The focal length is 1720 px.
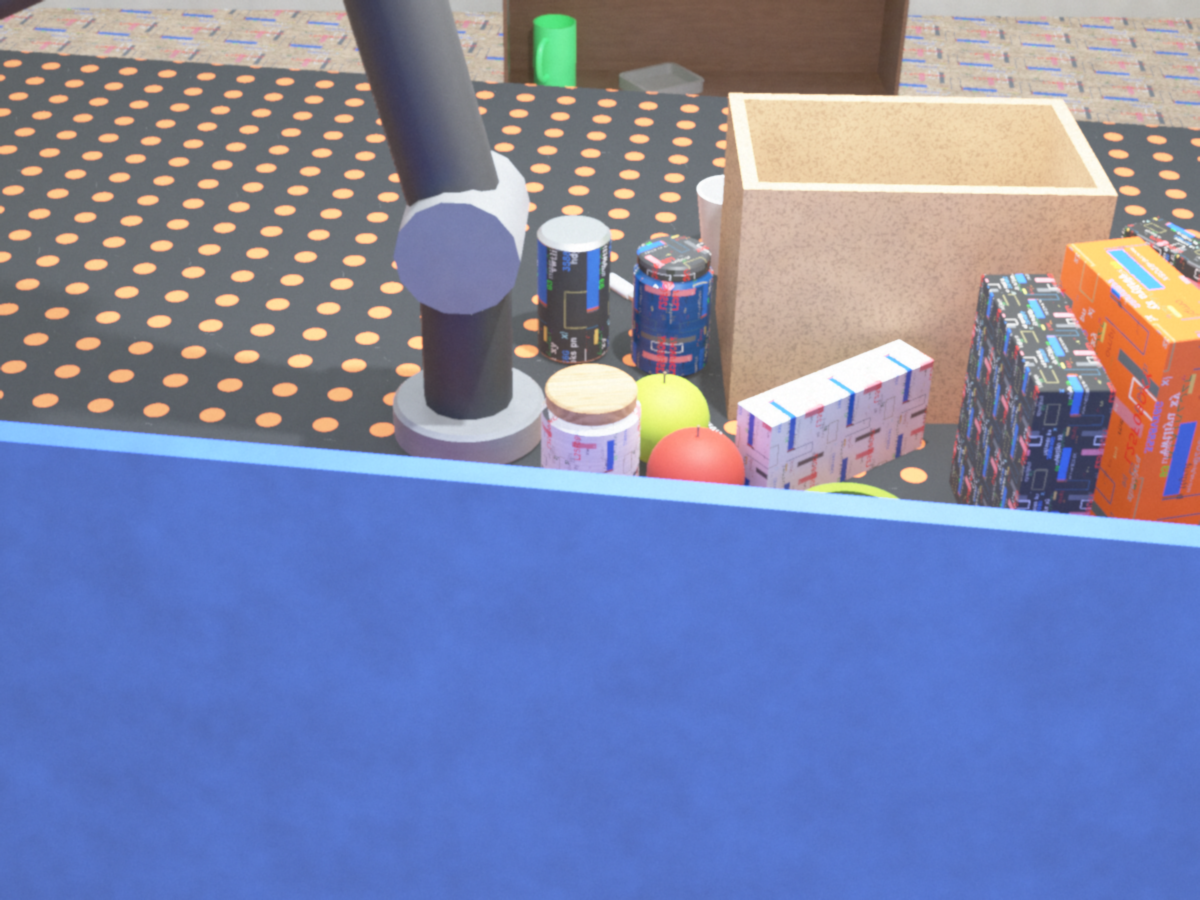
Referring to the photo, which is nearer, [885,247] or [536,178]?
[885,247]

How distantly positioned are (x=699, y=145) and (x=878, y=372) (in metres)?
0.67

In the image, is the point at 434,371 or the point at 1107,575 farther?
the point at 434,371

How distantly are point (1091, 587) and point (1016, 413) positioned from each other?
28.8 centimetres

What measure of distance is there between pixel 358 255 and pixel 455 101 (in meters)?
0.48

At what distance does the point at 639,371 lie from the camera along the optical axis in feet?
5.14

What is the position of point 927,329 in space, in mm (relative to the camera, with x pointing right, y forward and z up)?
(276, 1452, 102)

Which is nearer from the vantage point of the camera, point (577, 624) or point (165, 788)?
point (577, 624)

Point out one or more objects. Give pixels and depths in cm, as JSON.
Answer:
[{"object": "box", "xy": [1030, 403], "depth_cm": 119.7}]

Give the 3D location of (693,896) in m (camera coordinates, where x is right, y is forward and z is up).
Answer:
(0.062, 1.140, -0.295)

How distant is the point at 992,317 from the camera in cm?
129.2

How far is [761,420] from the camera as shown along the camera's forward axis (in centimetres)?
134.4

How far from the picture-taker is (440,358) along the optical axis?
1403 millimetres

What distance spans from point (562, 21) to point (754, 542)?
6.908 ft

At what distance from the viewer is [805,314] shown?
56.85 inches

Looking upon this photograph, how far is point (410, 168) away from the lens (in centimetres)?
131.1

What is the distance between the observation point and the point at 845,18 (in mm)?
2976

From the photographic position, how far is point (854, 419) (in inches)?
54.93
